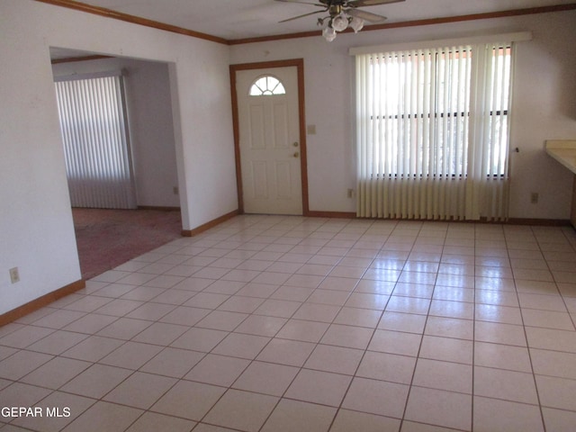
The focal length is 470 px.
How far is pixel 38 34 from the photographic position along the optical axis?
3682mm

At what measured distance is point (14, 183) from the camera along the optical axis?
352cm

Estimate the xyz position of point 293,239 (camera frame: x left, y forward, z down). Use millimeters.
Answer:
(-68, 5508, 278)

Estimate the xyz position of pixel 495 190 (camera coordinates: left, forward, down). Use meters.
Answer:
(-2.48, 5.64, -0.31)

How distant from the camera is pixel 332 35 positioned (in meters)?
3.79

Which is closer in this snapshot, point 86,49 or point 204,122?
point 86,49

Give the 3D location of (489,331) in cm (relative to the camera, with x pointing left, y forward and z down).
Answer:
(-129, 304, 74)

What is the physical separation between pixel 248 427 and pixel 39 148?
2.79 metres

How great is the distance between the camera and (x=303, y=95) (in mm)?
6320

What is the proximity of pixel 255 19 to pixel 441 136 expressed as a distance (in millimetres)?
2570

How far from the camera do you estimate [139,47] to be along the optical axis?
15.9 feet

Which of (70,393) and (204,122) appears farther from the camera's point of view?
(204,122)

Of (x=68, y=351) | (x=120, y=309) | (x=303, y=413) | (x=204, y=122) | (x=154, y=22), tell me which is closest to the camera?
(x=303, y=413)

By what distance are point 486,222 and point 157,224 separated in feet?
14.2

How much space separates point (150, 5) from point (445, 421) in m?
4.12

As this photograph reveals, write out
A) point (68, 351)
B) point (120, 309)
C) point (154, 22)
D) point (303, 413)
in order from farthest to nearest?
point (154, 22) → point (120, 309) → point (68, 351) → point (303, 413)

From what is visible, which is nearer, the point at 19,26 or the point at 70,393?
the point at 70,393

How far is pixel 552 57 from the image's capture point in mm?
5215

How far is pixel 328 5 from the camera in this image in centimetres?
371

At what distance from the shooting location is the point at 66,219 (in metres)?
4.00

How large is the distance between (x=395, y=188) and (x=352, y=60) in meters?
1.71

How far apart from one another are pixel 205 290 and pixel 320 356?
1.51 m

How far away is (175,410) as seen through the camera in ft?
7.76
